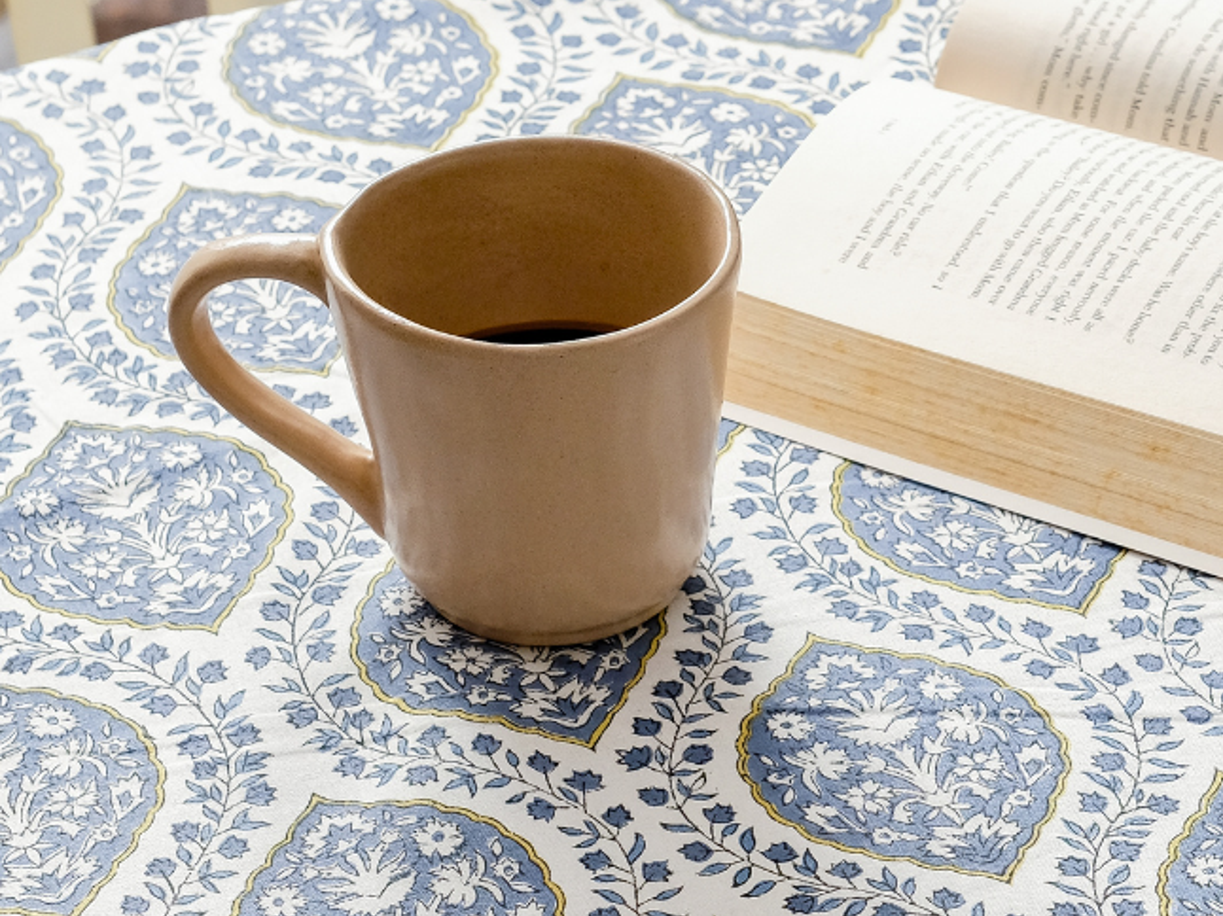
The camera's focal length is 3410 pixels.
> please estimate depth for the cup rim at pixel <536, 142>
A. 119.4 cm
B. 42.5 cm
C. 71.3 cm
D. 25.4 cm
C
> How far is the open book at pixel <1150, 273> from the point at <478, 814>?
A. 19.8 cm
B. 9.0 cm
A
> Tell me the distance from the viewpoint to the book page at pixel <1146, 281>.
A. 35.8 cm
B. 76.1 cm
B
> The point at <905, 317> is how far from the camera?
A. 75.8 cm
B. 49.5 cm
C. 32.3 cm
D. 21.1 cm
A
